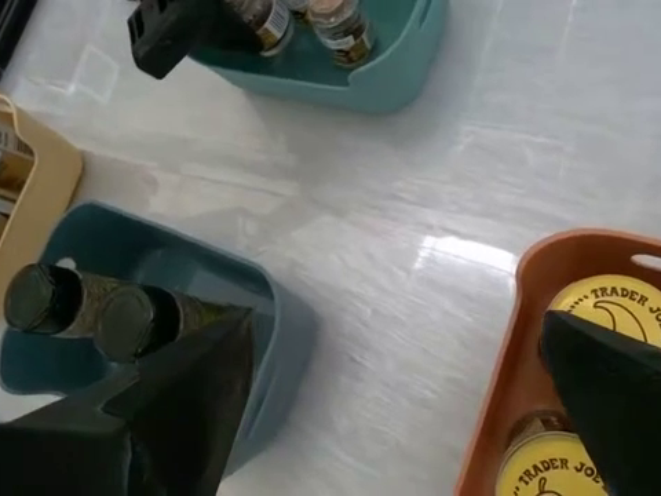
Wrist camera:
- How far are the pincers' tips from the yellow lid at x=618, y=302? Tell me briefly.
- It's 105 mm.
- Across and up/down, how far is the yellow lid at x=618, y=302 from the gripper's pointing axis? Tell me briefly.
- Go 87 mm right and 21 mm down.
